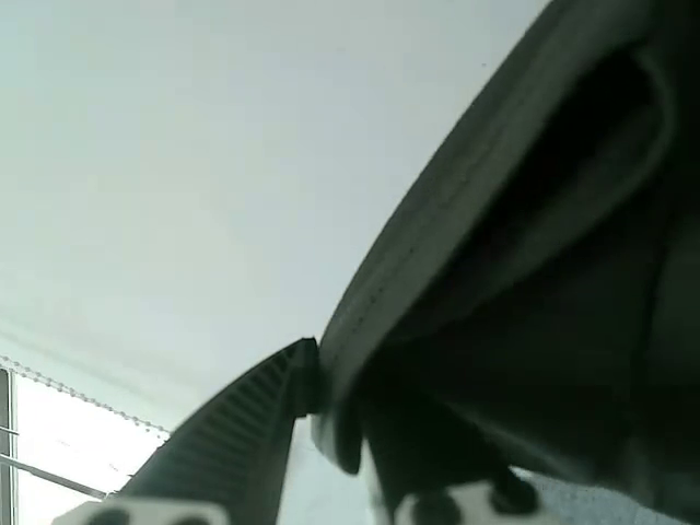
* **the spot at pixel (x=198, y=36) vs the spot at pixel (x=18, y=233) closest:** spot at pixel (x=198, y=36)
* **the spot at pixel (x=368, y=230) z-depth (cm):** 39.4
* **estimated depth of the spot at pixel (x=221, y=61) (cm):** 33.8
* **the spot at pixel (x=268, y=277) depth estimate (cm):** 43.2
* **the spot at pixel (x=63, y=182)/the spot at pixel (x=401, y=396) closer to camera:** spot at pixel (x=401, y=396)
